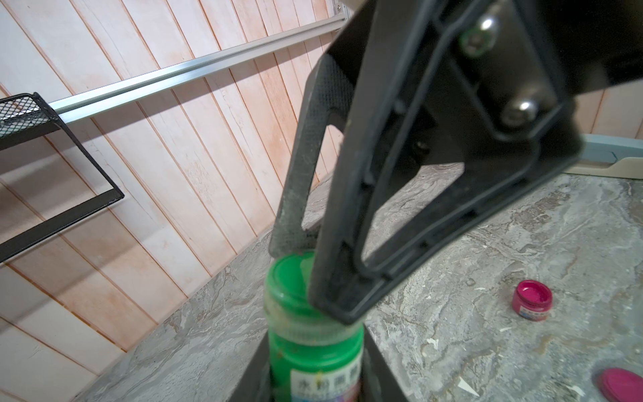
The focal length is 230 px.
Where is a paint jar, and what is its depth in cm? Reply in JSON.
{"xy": [532, 295], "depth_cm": 26.5}
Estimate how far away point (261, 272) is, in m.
0.472
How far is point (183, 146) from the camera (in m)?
0.461
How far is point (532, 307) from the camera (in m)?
0.258
